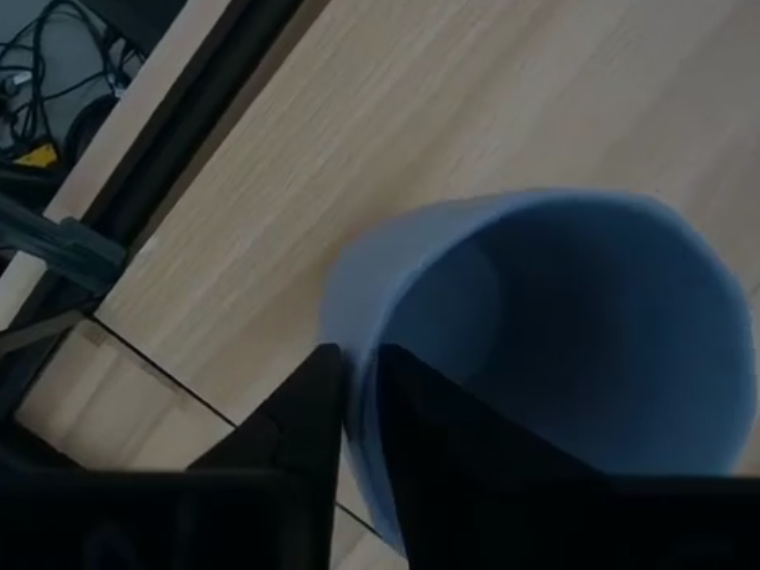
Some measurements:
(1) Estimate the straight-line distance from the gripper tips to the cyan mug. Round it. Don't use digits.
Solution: Seven centimetres.
